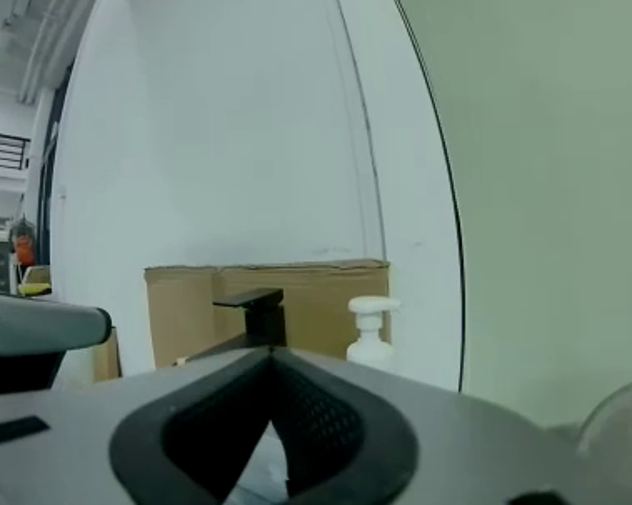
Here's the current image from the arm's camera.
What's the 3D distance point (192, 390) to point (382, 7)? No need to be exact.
about 0.52 meters
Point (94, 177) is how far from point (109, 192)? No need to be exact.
about 0.26 meters
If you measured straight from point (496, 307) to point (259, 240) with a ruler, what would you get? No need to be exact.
about 0.39 meters
